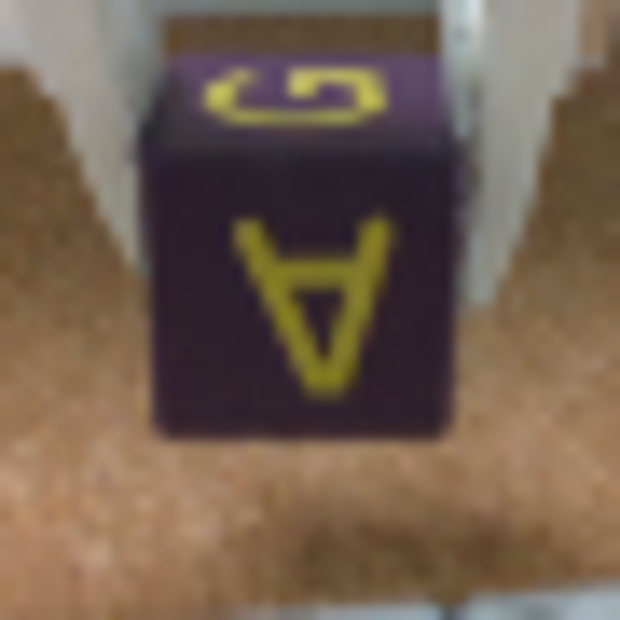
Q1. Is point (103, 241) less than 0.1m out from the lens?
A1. no

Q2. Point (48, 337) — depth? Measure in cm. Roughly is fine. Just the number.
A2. 28

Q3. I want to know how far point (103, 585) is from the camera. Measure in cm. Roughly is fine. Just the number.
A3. 22

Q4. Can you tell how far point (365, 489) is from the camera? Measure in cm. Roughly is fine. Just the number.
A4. 24

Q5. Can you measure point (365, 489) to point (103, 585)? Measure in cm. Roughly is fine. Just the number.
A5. 4

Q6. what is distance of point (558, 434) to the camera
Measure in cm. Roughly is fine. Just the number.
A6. 25

